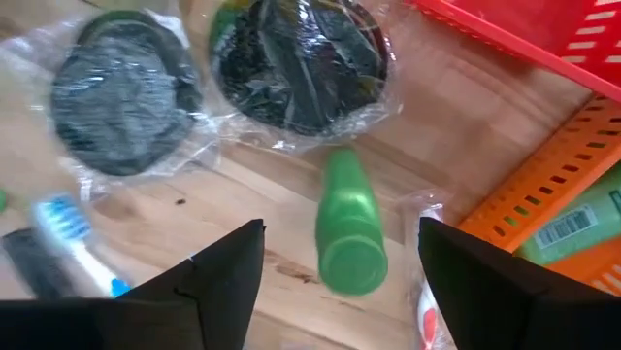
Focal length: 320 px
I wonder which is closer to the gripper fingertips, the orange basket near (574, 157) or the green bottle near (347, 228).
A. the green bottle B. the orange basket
A
